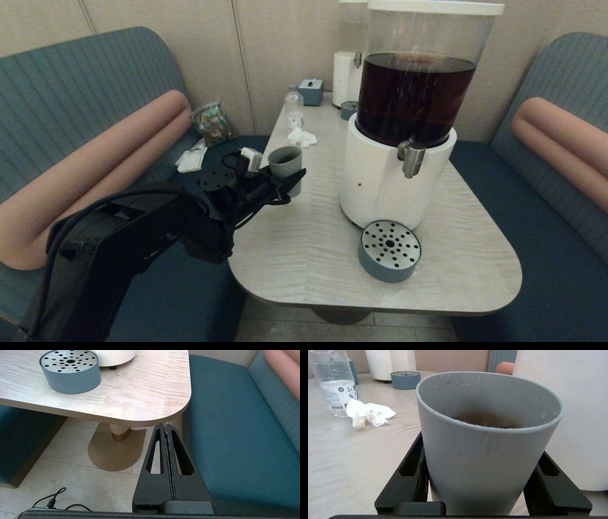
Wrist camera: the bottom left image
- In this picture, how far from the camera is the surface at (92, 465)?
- 101.2cm.
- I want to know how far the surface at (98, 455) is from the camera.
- 106.1cm.
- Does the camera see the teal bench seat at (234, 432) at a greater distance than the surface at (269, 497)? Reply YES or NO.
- YES.
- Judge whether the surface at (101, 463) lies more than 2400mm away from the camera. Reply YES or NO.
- NO.
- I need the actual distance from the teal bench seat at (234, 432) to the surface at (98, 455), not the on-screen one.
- 85.5cm.
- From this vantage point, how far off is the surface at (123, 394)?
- 35.8cm.
